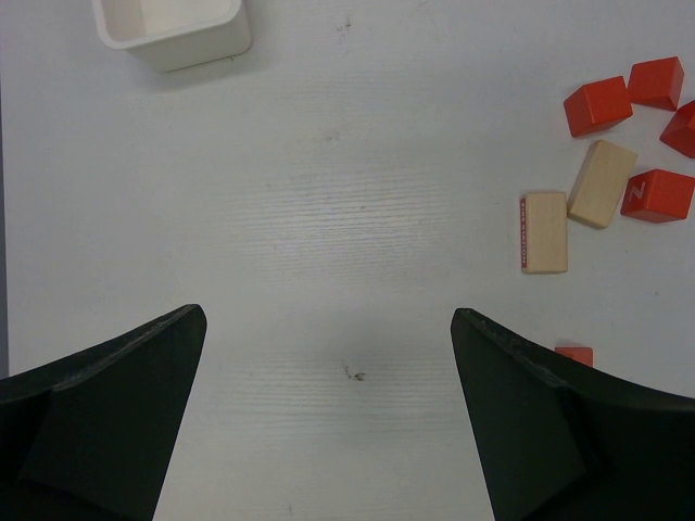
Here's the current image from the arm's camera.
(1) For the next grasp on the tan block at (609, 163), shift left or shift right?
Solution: Right.
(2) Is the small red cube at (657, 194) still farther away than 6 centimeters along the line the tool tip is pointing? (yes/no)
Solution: Yes.
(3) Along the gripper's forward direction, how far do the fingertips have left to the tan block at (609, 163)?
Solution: Roughly 17.3 centimeters.
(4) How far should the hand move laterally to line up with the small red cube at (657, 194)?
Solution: Right 22.3 centimeters.
